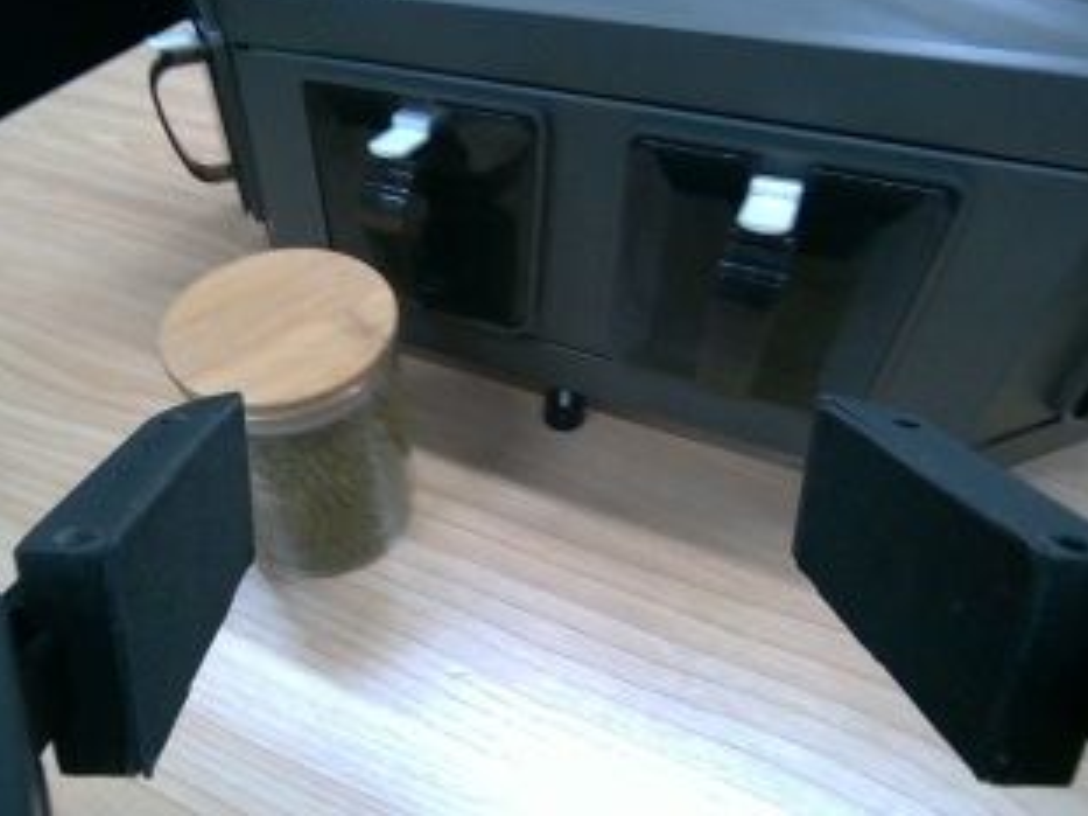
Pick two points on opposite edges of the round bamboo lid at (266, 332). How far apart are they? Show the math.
Real span: about 6.6 cm
Opposite edges: (162, 332), (393, 332)
Span in pixels = 393 - 162 = 231 px
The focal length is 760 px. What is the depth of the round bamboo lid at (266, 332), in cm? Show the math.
Distance from the camera = focal length * real span / span in pixels = 760 * 6.6 / 231 = 21.7 cm
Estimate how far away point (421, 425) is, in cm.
30.2
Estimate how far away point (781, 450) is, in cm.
25.7
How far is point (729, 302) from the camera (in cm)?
19.7
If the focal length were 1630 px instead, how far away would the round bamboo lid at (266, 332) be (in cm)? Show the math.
Distance from the camera = focal length * real span / span in pixels = 1630 * 6.6 / 231 = 46.6 cm
